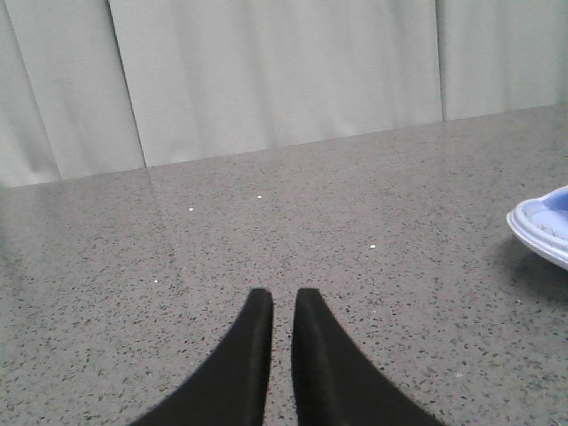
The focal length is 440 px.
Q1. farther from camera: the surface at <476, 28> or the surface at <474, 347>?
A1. the surface at <476, 28>

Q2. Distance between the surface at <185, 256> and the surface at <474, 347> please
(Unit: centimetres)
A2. 22.6cm

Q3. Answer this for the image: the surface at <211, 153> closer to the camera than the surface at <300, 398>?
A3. no

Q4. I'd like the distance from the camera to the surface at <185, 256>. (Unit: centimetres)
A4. 36.0cm

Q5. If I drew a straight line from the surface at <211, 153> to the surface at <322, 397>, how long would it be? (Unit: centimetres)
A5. 57.7cm

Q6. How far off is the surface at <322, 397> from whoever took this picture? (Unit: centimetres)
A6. 6.8cm

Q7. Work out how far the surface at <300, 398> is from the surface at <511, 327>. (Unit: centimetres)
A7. 18.2cm

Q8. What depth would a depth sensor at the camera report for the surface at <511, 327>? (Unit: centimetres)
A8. 23.3cm

